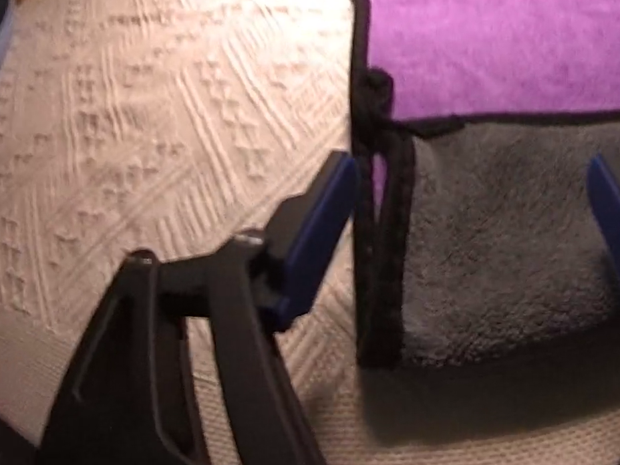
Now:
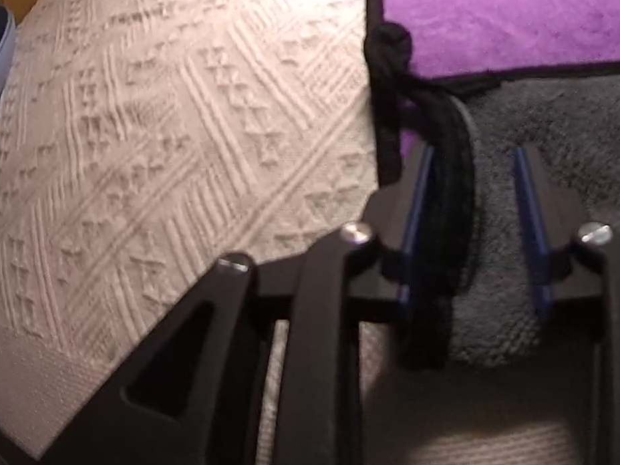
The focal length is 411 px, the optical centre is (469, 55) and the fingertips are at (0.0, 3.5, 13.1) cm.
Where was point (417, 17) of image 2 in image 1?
[398, 55]
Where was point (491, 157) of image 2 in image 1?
[446, 193]
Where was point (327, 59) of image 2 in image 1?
[313, 85]
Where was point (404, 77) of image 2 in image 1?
[379, 119]
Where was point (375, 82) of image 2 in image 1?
[354, 117]
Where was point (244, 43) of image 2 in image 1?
[237, 60]
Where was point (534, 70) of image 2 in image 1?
[497, 116]
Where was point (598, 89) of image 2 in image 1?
[553, 138]
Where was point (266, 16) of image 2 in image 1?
[259, 36]
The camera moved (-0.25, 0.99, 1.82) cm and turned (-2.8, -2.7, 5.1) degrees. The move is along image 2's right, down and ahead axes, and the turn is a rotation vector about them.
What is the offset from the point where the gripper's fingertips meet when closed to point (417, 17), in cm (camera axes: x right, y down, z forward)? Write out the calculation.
In image 1: (398, 55)
Lens distortion: small
Without the rotation = (398, 55) rotated by (2.8, 2.7, -5.1) degrees = (417, 40)
Disparity in y = 40 - 17 = 23 px
Pixels from centre = 40 - 55 = -15 px
Depth = (focal length * move down - pixels from centre * move ahead) / disparity = (411 * 0.99 - (-15) * 1.82) / 23 = (406.89 - (-27.3)) / 23 = 434.19 / 23 = 18.9 cm
Right of the camera = (x - centre x) * depth / focal length = (417 - 469) * 18.9 / 411 = -2.4 cm
Down from the camera = (y - centre y) * depth / focal length = (17 - 55) * 18.9 / 411 = -1.7 cm
Offset = (right, down, depth) - fingertips = (-2.4, -1.7, 18.9) - (0.0, 3.5, 13.1) = (-2.4, -5.2, 5.8) cm
Between the fingers? no
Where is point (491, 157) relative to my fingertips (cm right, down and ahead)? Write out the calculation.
In image 1: (446, 193)
Lens distortion: too large to triangulate
Depth: about 12.2 cm
Right of the camera = (x - centre x) * depth / focal length = (491 - 469) * 12.2 / 411 = 0.7 cm
Down from the camera = (y - centre y) * depth / focal length = (157 - 55) * 12.2 / 411 = 3.0 cm
Offset = (right, down, depth) - fingertips = (0.7, 3.0, 12.2) - (0.0, 3.5, 13.1) = (0.7, -0.5, -0.9) cm
Between the fingers? yes
